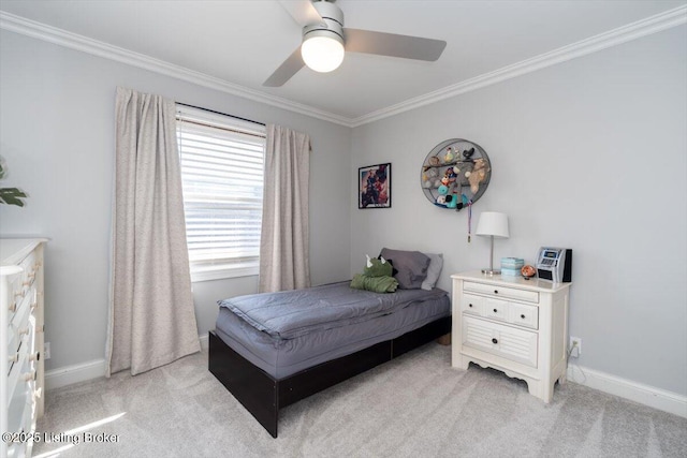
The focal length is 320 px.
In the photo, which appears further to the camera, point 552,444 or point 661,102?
point 661,102

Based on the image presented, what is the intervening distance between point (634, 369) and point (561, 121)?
1847 mm

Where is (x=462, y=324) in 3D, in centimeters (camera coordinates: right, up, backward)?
(96, -78, -257)

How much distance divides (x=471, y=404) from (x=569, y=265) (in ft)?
4.11

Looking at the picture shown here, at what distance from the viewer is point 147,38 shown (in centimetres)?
230

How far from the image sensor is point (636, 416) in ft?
6.42

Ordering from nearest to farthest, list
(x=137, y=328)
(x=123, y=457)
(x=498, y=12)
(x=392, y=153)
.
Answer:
(x=123, y=457), (x=498, y=12), (x=137, y=328), (x=392, y=153)

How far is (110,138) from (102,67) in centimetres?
54

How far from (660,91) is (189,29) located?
3.18 m

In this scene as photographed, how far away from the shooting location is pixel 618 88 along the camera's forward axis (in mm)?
2230

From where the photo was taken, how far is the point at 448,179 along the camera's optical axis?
305cm

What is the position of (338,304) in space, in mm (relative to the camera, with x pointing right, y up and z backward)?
(-37, -570, -2404)

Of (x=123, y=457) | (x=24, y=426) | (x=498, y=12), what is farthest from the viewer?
(x=498, y=12)

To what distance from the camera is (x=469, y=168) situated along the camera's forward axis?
2.96m

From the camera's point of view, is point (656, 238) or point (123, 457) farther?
point (656, 238)

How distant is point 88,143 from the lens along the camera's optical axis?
2377 mm

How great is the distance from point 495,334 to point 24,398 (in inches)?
106

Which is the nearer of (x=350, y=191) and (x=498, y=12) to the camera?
(x=498, y=12)

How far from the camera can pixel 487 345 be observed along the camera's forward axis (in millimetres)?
2426

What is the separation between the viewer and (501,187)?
9.25 feet

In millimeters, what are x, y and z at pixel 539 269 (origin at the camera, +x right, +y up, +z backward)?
(1488, -310, -2408)

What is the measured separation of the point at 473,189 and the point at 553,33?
48.4 inches

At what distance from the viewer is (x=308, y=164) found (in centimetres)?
365
